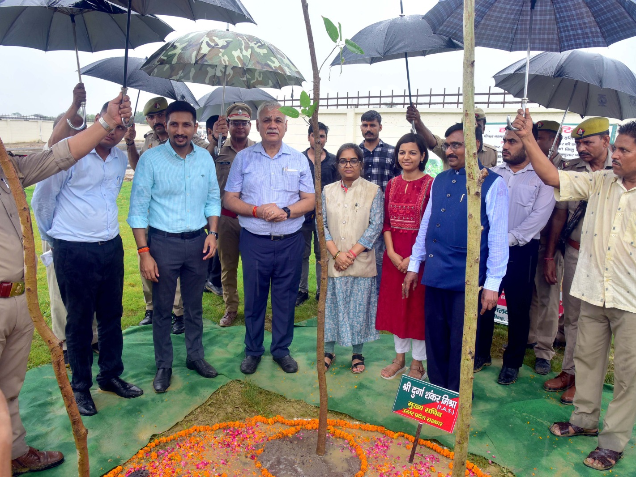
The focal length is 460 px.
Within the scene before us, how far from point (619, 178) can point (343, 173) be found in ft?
6.53

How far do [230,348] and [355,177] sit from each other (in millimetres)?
2063

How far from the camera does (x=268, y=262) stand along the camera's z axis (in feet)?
13.0

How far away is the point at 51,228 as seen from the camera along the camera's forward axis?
11.1ft

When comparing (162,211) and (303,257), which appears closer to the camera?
(162,211)

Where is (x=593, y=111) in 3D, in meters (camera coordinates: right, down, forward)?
(2.66, -1.23, 4.41)

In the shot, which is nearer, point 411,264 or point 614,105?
point 411,264

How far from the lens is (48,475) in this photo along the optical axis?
278 cm

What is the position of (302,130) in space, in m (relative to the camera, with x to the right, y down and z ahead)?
(-0.53, -3.69, 15.82)

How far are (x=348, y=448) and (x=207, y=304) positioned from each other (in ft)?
10.1

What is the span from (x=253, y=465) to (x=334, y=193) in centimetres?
221

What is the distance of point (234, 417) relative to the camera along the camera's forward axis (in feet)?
11.3

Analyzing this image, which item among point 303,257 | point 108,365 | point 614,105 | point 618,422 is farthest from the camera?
point 303,257

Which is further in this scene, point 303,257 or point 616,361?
point 303,257

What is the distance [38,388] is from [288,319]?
204 cm

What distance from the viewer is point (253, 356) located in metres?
4.14

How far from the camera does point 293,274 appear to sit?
13.4 feet

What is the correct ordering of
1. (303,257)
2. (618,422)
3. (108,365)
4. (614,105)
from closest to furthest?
(618,422) < (108,365) < (614,105) < (303,257)

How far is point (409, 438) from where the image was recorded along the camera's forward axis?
10.6 ft

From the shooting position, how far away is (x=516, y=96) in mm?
4923

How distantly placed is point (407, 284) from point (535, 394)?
58.8 inches

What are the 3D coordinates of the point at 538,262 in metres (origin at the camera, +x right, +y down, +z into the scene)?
(2.04, 0.22, 4.24)

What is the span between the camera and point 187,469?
287 centimetres
